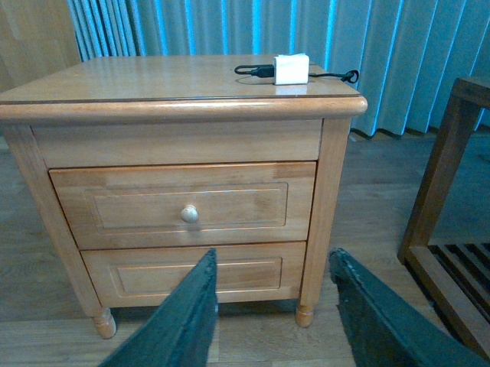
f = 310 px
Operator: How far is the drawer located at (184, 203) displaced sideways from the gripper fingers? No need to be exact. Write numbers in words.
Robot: Left by one hundred millimetres.
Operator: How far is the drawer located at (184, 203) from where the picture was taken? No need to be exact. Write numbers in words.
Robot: Four hundred fifty-six millimetres.
